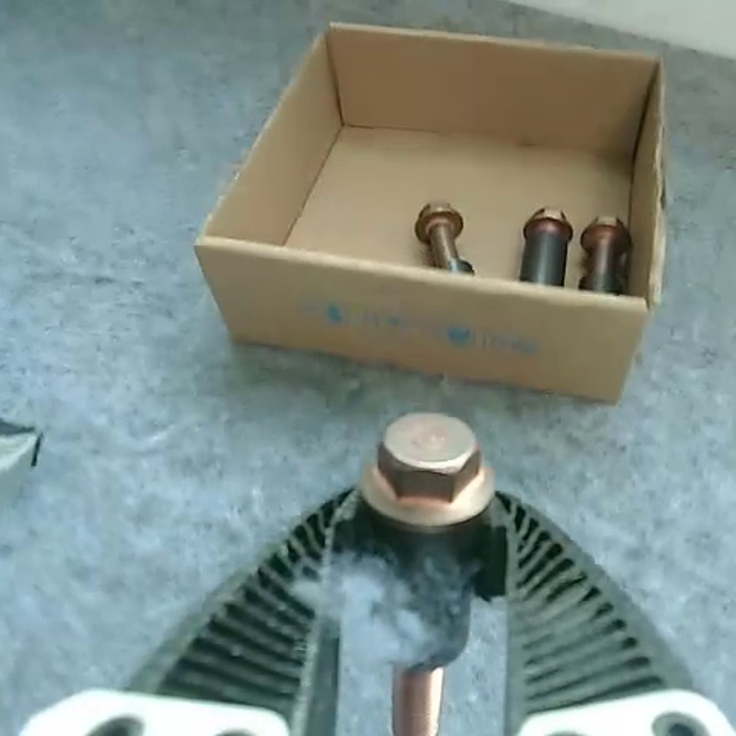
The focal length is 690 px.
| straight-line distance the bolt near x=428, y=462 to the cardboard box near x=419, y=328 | 5.6 inches. |
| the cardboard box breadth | 6.3 inches. |
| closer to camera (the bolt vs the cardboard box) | The bolt. |
